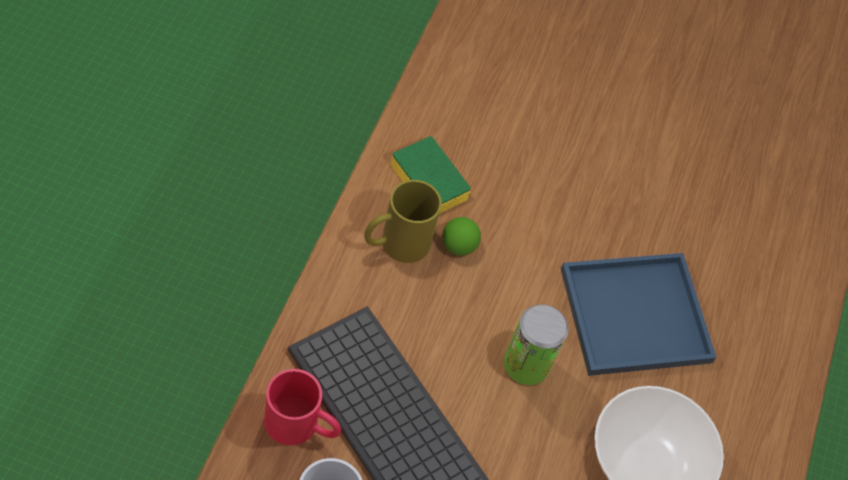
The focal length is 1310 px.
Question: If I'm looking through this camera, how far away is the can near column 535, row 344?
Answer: 172 cm

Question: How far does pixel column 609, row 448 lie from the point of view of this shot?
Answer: 178 cm

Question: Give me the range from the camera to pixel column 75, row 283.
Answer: 283 cm

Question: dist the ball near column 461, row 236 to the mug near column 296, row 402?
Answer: 34 cm

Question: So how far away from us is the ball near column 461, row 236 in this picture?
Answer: 188 cm

